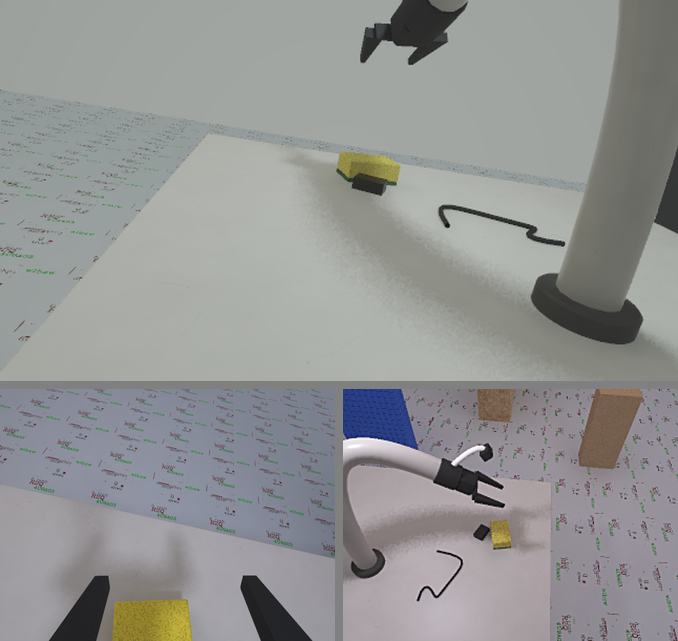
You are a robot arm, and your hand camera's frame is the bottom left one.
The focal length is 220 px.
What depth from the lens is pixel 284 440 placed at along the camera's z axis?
1.981 meters

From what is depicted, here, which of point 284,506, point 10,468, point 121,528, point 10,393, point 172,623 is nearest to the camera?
point 172,623

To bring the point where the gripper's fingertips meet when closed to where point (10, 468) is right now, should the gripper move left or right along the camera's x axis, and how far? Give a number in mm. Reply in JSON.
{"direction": "left", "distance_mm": 981}

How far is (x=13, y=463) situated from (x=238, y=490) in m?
1.503

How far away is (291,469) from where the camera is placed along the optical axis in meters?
1.767

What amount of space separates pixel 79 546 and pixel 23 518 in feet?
0.321

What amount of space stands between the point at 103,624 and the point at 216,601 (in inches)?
6.02

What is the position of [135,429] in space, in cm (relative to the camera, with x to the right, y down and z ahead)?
(-25.8, -67.7, 172.9)

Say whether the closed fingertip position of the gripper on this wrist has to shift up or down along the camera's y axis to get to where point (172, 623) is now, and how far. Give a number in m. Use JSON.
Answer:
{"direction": "down", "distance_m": 0.088}

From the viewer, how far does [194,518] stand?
4.464 ft

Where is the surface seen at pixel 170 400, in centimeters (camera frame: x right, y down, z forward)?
(2.8, -107.4, 203.8)

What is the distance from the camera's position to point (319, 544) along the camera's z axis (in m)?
1.405

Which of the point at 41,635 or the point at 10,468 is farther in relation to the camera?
the point at 10,468

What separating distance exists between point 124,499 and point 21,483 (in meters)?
0.613

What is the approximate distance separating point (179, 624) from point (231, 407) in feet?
7.571

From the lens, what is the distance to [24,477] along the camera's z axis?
132.7 cm

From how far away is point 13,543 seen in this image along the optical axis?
11.97 inches

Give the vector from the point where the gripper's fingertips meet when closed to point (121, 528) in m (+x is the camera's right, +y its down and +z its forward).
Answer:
(-0.077, -0.015, 0.223)

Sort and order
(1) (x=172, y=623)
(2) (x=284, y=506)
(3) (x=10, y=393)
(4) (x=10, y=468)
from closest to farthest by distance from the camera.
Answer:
(1) (x=172, y=623) → (4) (x=10, y=468) → (2) (x=284, y=506) → (3) (x=10, y=393)

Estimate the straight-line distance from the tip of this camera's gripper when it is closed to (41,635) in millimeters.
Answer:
227

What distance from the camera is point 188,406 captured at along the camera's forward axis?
6.673ft

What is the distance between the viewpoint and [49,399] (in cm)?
176.5

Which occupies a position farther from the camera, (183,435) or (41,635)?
(183,435)

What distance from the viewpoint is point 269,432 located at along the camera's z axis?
2.009 m

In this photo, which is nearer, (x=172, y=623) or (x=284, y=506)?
(x=172, y=623)

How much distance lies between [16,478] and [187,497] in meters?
1.061

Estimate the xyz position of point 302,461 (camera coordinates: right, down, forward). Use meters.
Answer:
(1.149, -0.455, 1.849)
